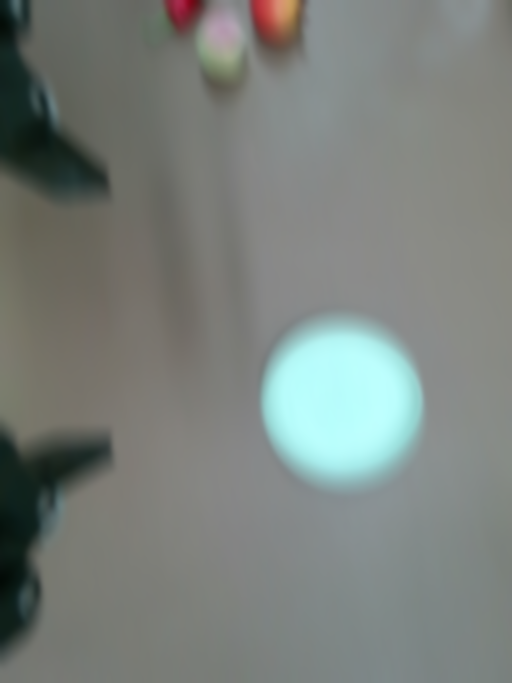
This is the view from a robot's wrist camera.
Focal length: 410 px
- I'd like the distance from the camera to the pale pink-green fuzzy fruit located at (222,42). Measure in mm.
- roughly 592mm
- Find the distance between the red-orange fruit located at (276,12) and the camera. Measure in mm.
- roughly 585mm
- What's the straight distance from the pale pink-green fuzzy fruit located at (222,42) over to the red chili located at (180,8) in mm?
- roughly 119mm
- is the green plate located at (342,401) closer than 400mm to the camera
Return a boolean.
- false
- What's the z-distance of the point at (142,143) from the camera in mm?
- roughly 661mm
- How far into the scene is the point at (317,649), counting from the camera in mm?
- roughly 594mm
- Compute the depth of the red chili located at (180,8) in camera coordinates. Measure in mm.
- roughly 637mm
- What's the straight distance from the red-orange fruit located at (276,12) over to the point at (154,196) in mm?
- roughly 316mm
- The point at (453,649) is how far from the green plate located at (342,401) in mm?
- roughly 375mm
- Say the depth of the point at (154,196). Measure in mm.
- roughly 655mm
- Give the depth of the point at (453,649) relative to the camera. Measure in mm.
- roughly 571mm
